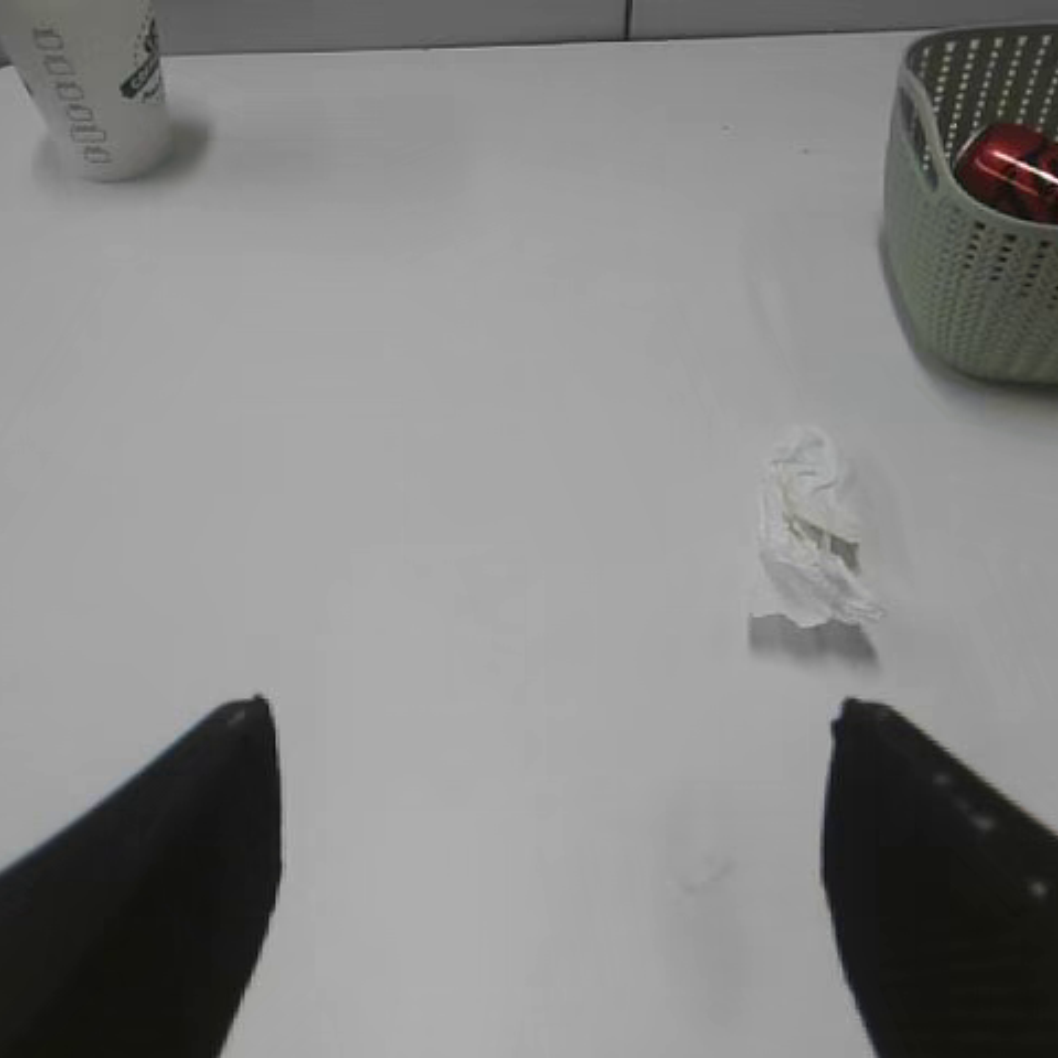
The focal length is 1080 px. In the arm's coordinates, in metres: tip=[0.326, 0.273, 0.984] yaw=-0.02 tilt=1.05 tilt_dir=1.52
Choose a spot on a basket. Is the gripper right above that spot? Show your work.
Basket: at (1056, 289)
Spot straight below the gripper: below the image
Error right in the image ≈ 0.220 m
Error up in the image ≈ 0.299 m
Image right, in the arm's axes = (cos(yaw), sin(yaw)) = (cos(-0.02), sin(-0.02)) = (1.000, -0.020)
Image up, in the arm's axes = (-sin(yaw), cos(yaw)) = (0.020, 1.000)
Move = error right × image right + error up × image up = 0.220 × (1.000, -0.020) + 0.299 × (0.020, 1.000) = (0.226, 0.295) m
Goal = tip + move = (0.326, 0.273) + (0.226, 0.295) = (0.552, 0.568) m
Length of the move = √(0.226² + 0.295²) = 0.372 m
Lined up (within 0.02 m)? 0.372 ≥ 0.02, so no
